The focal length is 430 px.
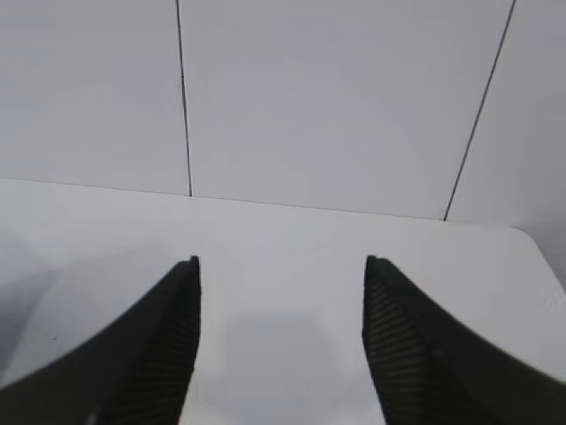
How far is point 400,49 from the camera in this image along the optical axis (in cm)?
50.8

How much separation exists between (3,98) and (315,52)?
0.451 meters

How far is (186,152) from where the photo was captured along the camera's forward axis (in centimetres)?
63.1

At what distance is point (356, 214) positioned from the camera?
647mm

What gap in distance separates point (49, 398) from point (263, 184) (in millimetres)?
585

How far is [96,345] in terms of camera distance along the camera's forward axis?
78mm

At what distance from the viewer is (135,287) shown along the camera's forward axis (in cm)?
51.8

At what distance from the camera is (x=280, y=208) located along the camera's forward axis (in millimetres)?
658

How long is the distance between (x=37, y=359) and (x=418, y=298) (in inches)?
17.94

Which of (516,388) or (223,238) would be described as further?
(223,238)

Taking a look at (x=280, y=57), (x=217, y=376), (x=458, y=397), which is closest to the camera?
(x=458, y=397)

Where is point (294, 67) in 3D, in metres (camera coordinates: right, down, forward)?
(0.011, -0.160, 0.539)

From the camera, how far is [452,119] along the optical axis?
0.546m

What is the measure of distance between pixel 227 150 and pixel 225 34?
162 mm

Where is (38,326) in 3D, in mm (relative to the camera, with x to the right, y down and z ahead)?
(-262, 138, 466)

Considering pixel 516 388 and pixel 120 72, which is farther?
pixel 120 72

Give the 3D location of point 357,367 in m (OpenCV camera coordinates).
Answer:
(0.073, 0.171, 0.438)

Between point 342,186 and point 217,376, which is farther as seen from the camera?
point 342,186

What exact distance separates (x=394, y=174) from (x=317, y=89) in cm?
16.2

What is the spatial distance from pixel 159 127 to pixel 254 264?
0.782 feet

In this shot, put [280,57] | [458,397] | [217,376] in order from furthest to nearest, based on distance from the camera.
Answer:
[280,57]
[217,376]
[458,397]

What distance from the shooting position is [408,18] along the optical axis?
488 mm

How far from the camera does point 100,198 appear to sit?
667 mm
